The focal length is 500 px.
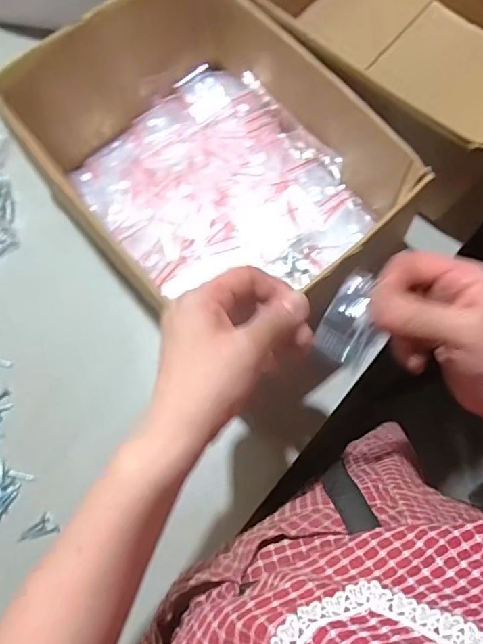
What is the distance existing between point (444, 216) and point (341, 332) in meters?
0.27

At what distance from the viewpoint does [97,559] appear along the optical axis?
10.95 inches

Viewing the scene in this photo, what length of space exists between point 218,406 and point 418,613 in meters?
0.15

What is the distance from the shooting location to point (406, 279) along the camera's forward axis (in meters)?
0.31

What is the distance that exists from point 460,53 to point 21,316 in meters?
0.58

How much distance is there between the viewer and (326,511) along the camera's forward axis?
351 millimetres

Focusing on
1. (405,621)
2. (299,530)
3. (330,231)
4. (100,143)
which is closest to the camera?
(405,621)

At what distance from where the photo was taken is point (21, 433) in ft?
1.69

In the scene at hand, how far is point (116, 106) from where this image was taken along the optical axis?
0.57 metres

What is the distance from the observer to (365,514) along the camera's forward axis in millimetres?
341

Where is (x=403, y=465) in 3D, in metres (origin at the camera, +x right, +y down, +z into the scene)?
(0.149, 0.132, 0.430)

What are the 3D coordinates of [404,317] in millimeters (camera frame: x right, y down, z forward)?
(102, -2, 298)

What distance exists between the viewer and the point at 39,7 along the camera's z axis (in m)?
0.64

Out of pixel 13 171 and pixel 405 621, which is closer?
pixel 405 621

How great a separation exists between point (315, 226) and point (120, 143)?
233mm

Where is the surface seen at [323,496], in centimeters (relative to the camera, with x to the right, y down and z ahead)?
(6.6, 13.8, 37.4)

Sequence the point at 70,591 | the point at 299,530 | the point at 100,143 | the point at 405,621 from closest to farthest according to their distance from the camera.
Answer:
the point at 405,621 → the point at 70,591 → the point at 299,530 → the point at 100,143

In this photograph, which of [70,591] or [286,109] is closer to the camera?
[70,591]

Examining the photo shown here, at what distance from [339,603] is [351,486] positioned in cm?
15.1

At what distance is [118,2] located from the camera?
50.6 cm

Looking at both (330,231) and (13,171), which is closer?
(330,231)

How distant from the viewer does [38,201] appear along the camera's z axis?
59.6 cm

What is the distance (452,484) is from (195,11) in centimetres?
98.1
